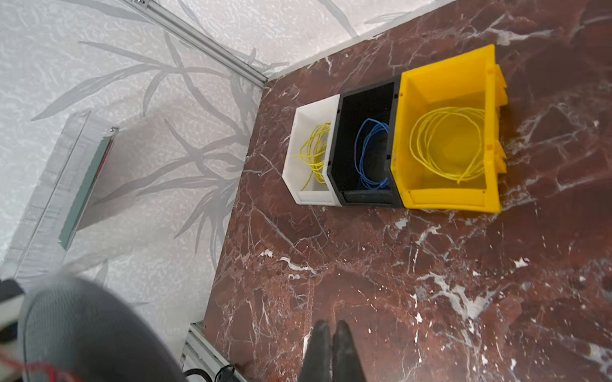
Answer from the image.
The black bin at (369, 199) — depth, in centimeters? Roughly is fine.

43

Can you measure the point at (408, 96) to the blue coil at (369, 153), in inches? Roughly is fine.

5

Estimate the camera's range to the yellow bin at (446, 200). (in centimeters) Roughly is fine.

34

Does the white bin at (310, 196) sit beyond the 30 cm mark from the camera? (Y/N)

Y

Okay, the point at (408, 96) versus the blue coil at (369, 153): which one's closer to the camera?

point at (408, 96)

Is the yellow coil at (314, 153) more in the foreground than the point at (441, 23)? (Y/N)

N

